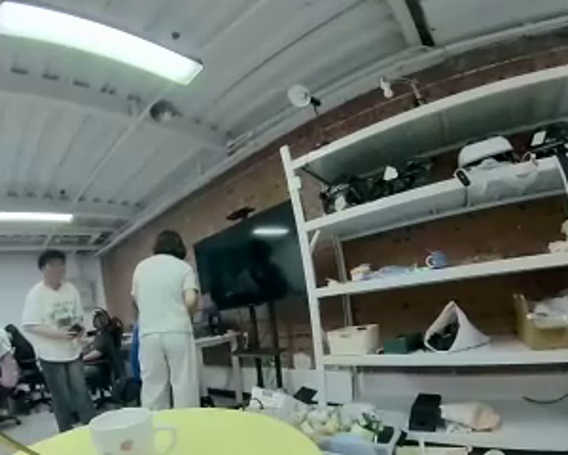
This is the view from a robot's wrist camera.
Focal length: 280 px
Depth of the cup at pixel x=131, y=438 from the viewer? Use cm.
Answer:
29
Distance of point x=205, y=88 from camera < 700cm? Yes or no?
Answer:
Yes.
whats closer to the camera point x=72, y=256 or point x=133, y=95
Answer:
point x=133, y=95
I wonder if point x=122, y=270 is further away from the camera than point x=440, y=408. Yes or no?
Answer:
Yes.
